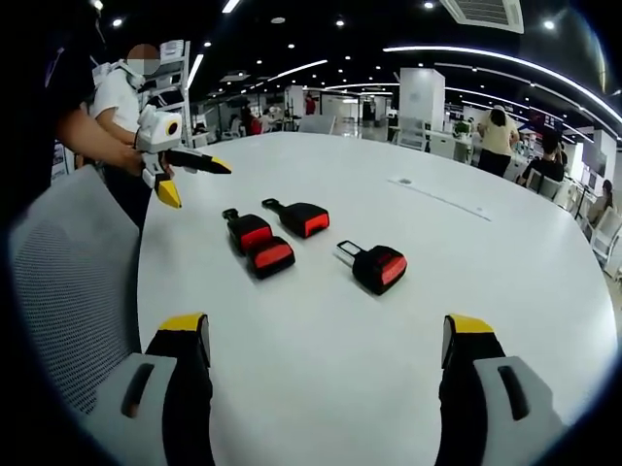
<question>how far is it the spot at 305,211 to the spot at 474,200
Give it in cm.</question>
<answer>approx. 49.3cm</answer>
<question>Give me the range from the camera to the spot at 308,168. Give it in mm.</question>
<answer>approx. 648mm</answer>
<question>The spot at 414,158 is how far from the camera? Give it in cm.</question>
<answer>approx. 83.6cm</answer>
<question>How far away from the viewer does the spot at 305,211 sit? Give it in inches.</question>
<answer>approx. 12.5in</answer>
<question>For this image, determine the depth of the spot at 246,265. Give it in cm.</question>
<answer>approx. 25.9cm</answer>
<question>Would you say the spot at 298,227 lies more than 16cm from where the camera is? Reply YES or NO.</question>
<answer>YES</answer>
